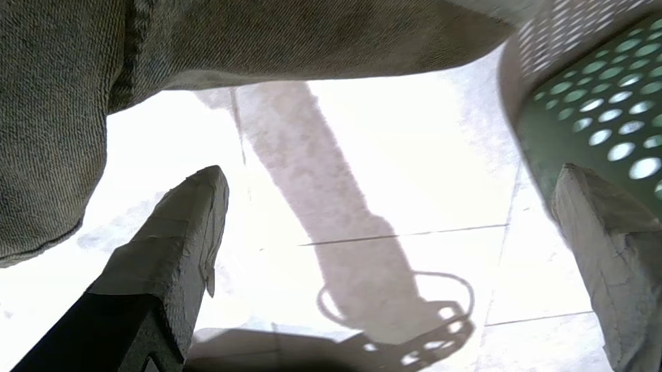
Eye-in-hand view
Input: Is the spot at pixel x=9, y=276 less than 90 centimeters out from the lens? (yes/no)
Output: yes
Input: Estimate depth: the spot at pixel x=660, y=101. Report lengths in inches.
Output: about 13.1 inches
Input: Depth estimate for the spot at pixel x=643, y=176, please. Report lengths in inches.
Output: about 11.6 inches
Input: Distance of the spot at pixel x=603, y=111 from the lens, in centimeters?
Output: about 37.2 centimeters
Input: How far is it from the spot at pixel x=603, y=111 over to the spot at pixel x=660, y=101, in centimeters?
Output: about 4.4 centimeters
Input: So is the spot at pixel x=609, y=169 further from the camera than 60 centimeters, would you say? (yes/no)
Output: no
